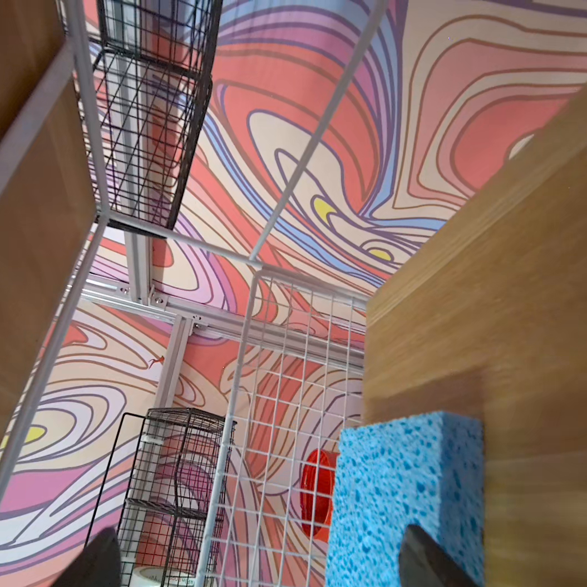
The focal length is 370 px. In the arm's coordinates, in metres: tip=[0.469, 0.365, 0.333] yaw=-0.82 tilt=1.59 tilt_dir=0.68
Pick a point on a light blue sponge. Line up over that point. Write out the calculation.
Light blue sponge: pixel (410, 464)
Going straight down, the gripper lands at: (250, 547)
Error right in the image ≈ 0.013 m
Error up in the image ≈ 0.030 m
Image right, in the arm's axes = (cos(yaw), sin(yaw)) = (cos(-0.82), sin(-0.82)) = (0.682, -0.731)
Image up, in the arm's axes = (-sin(yaw), cos(yaw)) = (0.731, 0.682)
Move = error right · image right + error up · image up = 0.013 · (0.682, -0.731) + 0.030 · (0.731, 0.682) = (0.031, 0.011) m
Target = tip + move = (0.469, 0.365) + (0.031, 0.011) = (0.500, 0.376) m
Length of the move = √(0.031² + 0.011²) = 0.033 m
Lined up before moving (within 0.02 m)? 0.033 ≥ 0.02, so no
